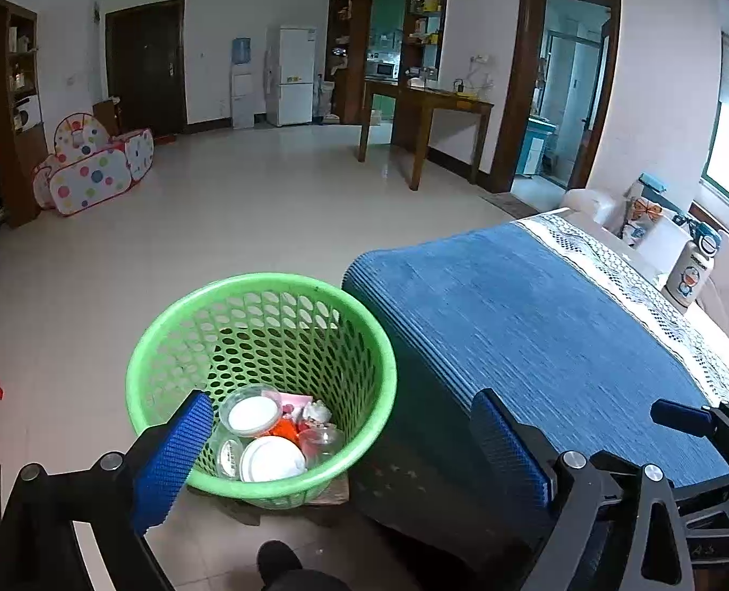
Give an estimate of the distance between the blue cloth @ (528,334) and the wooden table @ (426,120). Around 220 cm.
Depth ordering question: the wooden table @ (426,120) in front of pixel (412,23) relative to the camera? Yes.
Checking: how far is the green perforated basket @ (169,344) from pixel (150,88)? Around 452 cm.
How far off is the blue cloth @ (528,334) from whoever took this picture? Around 33 cm.
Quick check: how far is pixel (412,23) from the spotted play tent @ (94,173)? Around 343 cm.
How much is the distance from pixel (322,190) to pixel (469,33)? Around 202 cm.
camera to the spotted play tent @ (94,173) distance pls Around 176 cm.
